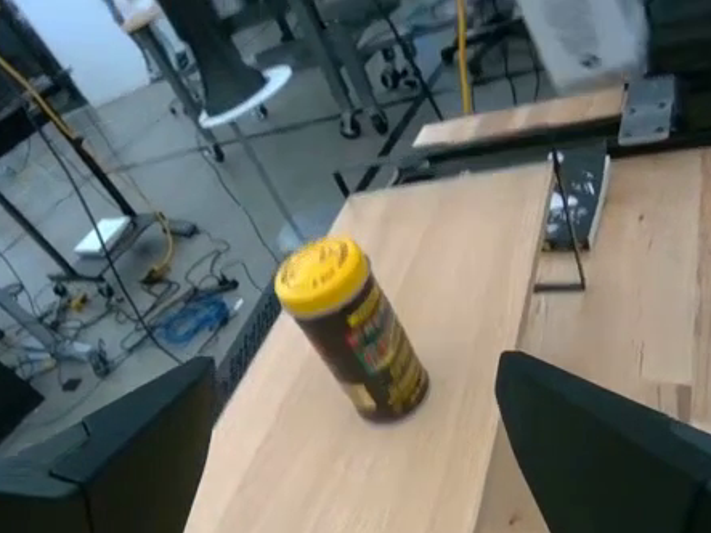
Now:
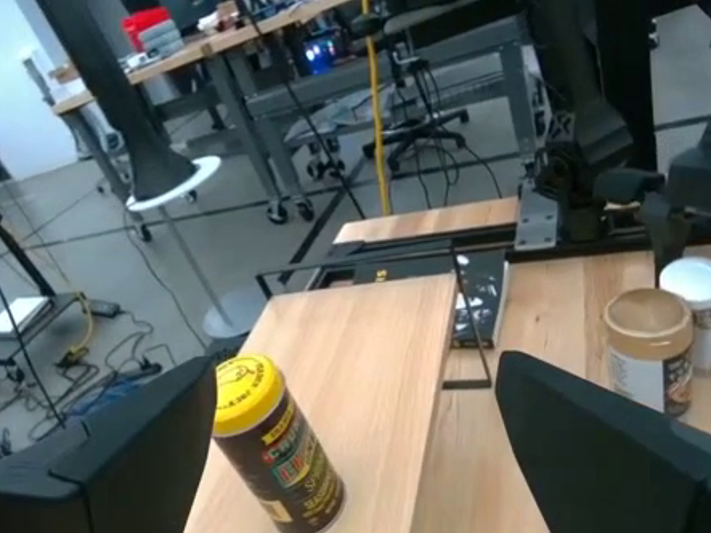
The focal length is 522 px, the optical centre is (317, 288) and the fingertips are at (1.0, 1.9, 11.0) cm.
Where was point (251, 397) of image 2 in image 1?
[336, 278]
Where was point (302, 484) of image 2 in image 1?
[387, 369]
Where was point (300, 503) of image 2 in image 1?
[385, 388]
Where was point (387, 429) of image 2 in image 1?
[474, 326]
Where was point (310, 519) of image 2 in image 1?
[394, 406]
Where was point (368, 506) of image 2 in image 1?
[453, 400]
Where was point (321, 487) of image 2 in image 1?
[406, 374]
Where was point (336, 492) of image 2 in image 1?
[421, 380]
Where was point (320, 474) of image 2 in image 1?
[405, 361]
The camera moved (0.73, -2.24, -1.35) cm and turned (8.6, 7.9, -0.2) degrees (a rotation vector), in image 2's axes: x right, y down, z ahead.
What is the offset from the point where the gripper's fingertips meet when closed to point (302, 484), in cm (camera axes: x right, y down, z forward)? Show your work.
Match in image 1: (387, 369)
Lens distortion: small
Without the rotation = (387, 369) rotated by (-8.6, -7.9, 0.2) degrees = (315, 451)
Disparity in y = 451 − 484 = -33 px
Pixels from centre = 451 − 288 = 163 px
Depth = (focal length × move down − pixels from centre × move ahead) ÷ disparity = (522 × (-2.24) − 163 × (-1.35)) ÷ (-33) = (-1169.28 − (-220.05)) ÷ (-33) = -949.23 ÷ (-33) = 28.8 cm
Right of the camera = (x − centre x) × depth ÷ focal length = (302 − 317) × 28.8 ÷ 522 = -0.8 cm
Down from the camera = (y − centre y) × depth ÷ focal length = (484 − 288) × 28.8 ÷ 522 = 10.8 cm
From the fingertips = (right, down, depth) − fingertips = (-0.8, 10.8, 28.8) − (1.0, 1.9, 11.0) = (-1.8, 8.9, 17.8) cm
Would closing now pinch that exact spot? no
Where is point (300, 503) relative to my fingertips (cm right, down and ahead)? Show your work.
Match in image 1: (385, 388)
Lens distortion: small
Without the rotation = (385, 388) rotated by (-8.6, -7.9, 0.2) degrees = (313, 471)
Disparity in y = 471 − 503 = -32 px
Pixels from centre = 471 − 288 = 183 px
Depth = (focal length × move down − pixels from centre × move ahead) ÷ disparity = (522 × (-2.24) − 183 × (-1.35)) ÷ (-32) = (-1169.28 − (-247.05)) ÷ (-32) = -922.23 ÷ (-32) = 28.8 cm
Right of the camera = (x − centre x) × depth ÷ focal length = (300 − 317) × 28.8 ÷ 522 = -0.9 cm
Down from the camera = (y − centre y) × depth ÷ focal length = (503 − 288) × 28.8 ÷ 522 = 11.9 cm
From the fingertips = (right, down, depth) − fingertips = (-0.9, 11.9, 28.8) − (1.0, 1.9, 11.0) = (-1.9, 10.0, 17.8) cm
Would closing now pinch that exact spot? no
